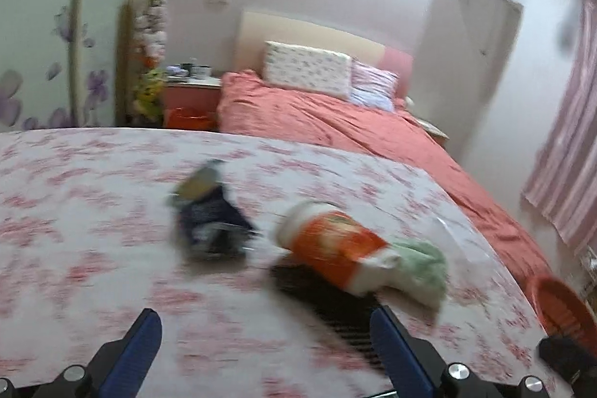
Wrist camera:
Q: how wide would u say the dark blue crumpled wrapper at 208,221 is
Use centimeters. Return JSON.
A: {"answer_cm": 5.8}
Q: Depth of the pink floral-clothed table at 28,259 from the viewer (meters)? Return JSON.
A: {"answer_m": 0.192}
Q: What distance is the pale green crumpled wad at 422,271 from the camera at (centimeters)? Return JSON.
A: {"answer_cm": 23.6}
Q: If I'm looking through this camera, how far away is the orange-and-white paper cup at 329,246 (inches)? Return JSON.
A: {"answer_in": 8.3}
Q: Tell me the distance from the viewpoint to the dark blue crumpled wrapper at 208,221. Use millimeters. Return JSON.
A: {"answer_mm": 245}
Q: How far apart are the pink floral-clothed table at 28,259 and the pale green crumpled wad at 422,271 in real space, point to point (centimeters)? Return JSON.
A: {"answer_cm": 34.2}
